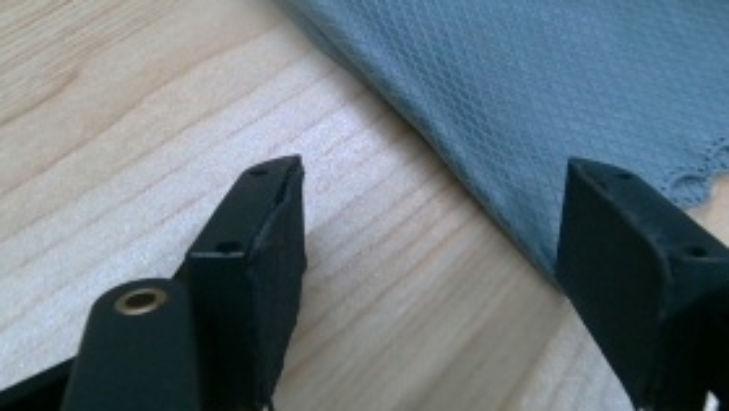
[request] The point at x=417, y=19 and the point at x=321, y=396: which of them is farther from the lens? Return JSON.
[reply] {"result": "point at x=417, y=19"}
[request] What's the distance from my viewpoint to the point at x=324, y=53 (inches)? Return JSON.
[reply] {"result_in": 5.2}
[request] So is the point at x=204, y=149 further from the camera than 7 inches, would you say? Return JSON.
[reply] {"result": false}
